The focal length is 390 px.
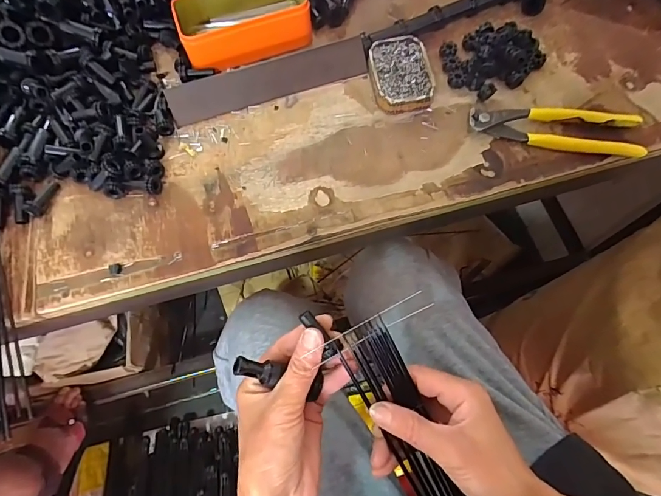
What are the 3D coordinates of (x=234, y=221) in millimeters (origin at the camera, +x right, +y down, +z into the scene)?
(-93, -26, 382)

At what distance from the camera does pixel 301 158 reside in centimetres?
40.8

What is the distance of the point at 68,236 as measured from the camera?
15.00 inches

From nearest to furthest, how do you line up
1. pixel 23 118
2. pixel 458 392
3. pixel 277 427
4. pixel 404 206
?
pixel 277 427 → pixel 458 392 → pixel 404 206 → pixel 23 118

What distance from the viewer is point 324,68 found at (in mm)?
434

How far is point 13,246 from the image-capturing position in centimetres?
37.8

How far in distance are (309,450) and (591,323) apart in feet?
1.63

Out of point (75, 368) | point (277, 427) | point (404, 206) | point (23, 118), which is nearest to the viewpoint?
point (277, 427)

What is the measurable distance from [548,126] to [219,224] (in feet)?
1.13

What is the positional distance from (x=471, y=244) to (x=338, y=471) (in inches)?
31.67

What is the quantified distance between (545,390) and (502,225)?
55.2 centimetres

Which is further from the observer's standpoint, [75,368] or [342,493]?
[75,368]

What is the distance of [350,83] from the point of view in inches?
17.24

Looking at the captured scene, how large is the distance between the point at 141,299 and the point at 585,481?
0.48 m

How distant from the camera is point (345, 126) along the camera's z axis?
419mm

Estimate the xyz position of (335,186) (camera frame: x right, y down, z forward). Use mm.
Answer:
(5, -61, 392)

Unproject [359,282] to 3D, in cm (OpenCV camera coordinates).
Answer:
(3.4, 4.0, 45.4)

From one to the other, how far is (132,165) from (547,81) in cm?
44.3

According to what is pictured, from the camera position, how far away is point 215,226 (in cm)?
38.1

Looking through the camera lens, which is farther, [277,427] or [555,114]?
[555,114]

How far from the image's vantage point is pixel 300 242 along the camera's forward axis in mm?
375

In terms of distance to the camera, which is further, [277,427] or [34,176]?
[34,176]

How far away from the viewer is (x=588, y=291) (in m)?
0.62
